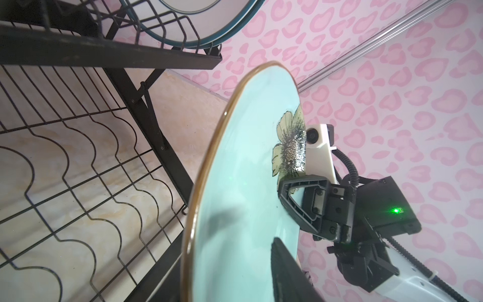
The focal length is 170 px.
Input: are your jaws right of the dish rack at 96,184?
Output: yes
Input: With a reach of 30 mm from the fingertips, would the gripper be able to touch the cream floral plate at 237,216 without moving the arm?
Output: yes
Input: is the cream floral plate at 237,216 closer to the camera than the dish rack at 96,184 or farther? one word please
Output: closer
